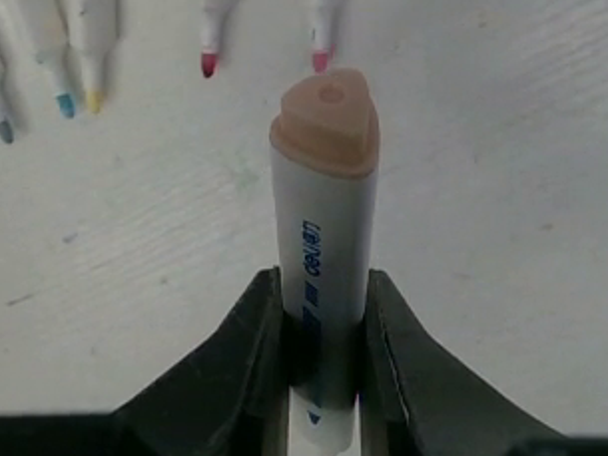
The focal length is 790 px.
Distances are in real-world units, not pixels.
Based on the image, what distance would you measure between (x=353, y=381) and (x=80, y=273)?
147mm

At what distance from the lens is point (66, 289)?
0.261m

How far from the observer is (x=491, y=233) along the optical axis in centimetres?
22.6

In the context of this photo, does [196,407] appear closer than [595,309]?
Yes

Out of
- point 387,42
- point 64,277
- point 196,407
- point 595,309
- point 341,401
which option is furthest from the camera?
point 64,277

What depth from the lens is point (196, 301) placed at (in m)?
0.255

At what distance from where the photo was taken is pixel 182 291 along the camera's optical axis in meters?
0.254

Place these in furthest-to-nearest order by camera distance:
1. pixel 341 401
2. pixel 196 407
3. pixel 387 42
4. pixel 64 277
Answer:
pixel 64 277
pixel 387 42
pixel 341 401
pixel 196 407

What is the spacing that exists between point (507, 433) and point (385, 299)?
0.048m

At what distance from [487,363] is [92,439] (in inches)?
8.79

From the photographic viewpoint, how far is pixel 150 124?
0.745ft

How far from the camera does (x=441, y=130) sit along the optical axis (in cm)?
21.3

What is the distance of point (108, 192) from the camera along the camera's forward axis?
0.241 meters

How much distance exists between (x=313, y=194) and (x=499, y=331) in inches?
6.27

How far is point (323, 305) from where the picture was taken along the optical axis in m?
0.116

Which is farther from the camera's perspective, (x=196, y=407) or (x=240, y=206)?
(x=240, y=206)

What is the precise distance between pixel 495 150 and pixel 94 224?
12.4 centimetres

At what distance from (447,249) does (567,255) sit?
3.4 centimetres

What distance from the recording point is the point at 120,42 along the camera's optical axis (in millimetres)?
216

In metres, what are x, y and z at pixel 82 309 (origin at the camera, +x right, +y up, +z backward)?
(-0.073, -0.026, -0.264)

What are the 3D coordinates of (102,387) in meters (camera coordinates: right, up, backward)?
(-0.069, -0.054, -0.279)

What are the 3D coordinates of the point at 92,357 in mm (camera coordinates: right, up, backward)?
(-71, -43, -273)

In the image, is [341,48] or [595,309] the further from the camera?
[595,309]
